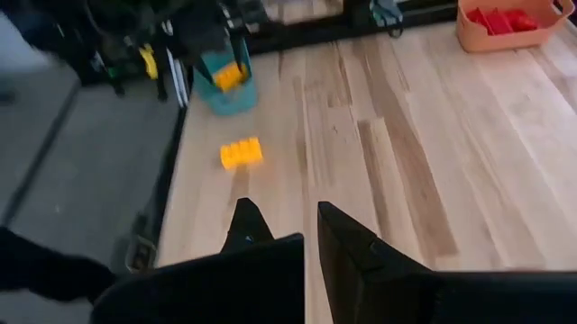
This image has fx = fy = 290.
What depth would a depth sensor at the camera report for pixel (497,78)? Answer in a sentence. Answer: It's 48.5 centimeters away.
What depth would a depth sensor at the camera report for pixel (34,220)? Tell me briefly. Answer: About 160.9 centimeters.
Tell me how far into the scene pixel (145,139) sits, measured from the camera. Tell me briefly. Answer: Maybe 178.0 centimeters.
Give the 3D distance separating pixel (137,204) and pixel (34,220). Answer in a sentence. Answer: It comes to 63.5 centimeters.
